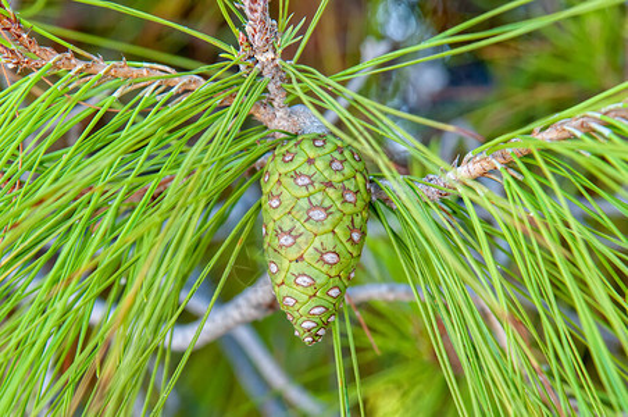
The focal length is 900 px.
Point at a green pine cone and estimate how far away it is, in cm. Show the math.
Location: (314, 228)
Edge pixels: (309, 342), (317, 134)
Apparent size = sqrt((317 - 309)^2 + (342 - 134)^2) = 208 px
True size: about 7.9 cm
Depth = focal length * true size / apparent size = 900 * 7.9 / 208 = 34.2 cm
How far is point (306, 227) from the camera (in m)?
0.336
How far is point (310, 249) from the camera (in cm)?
33.7
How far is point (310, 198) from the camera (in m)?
0.336
